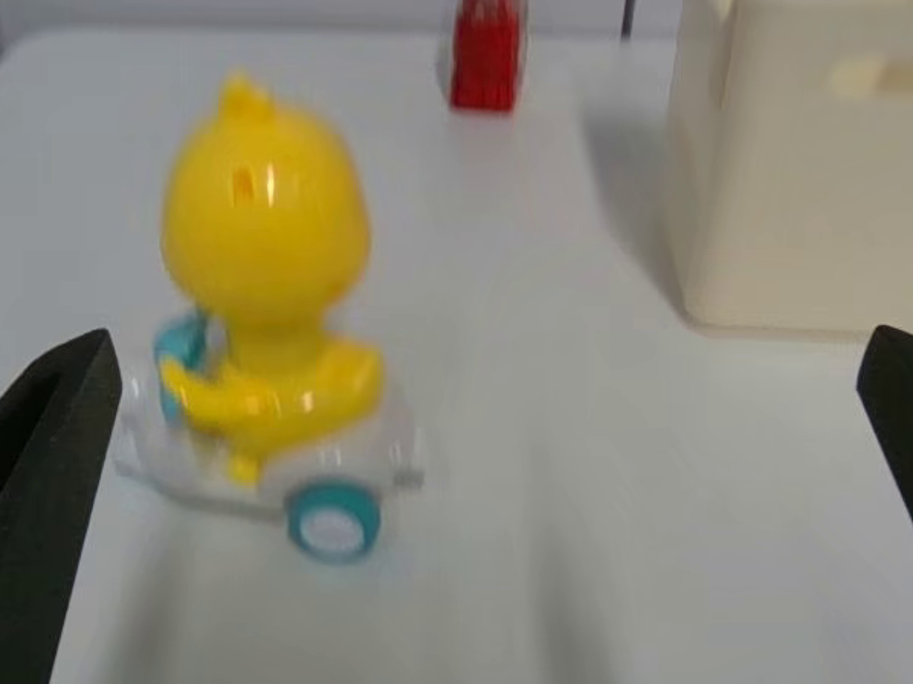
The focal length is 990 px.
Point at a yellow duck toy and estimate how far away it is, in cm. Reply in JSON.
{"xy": [267, 240], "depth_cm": 22.8}
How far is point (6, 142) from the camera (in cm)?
48.5
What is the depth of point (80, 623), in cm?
25.8
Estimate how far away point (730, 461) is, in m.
0.311
